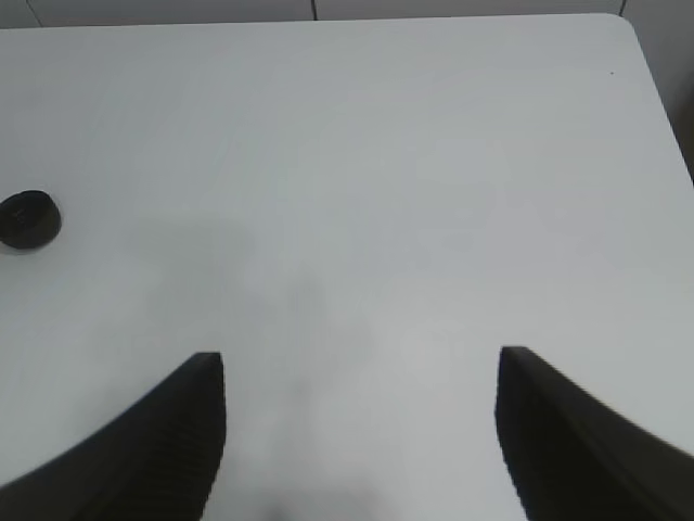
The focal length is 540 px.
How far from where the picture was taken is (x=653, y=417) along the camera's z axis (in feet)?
1.12

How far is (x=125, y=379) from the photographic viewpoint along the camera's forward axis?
0.37m

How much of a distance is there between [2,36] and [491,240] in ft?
1.88

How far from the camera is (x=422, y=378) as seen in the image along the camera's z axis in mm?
361

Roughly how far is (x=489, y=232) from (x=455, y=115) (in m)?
0.14

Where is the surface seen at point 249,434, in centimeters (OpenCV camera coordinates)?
(-1.8, 3.6, 10.2)

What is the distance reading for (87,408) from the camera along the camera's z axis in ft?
1.17

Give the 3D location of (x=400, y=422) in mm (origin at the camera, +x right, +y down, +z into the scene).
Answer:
(34, 114, 344)

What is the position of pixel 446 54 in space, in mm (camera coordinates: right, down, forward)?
(103, -194, 567)

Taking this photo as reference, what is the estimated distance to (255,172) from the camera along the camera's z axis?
0.47m

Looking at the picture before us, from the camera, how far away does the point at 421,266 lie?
413 mm

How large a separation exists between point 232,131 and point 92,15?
0.27 m

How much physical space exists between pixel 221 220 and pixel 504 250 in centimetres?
22.7

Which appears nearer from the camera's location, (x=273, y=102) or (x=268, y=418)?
(x=268, y=418)

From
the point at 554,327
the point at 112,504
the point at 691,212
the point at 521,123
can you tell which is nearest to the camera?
the point at 112,504

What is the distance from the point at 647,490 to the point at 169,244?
15.99 inches

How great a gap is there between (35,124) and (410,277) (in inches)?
15.12

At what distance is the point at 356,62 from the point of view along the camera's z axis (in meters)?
0.56

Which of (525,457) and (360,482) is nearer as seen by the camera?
(525,457)

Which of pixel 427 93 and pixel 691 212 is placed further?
pixel 427 93

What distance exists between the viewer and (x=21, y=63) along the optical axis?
1.885ft

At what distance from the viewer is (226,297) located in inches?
15.80

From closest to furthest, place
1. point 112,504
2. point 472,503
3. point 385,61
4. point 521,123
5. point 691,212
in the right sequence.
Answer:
point 112,504
point 472,503
point 691,212
point 521,123
point 385,61
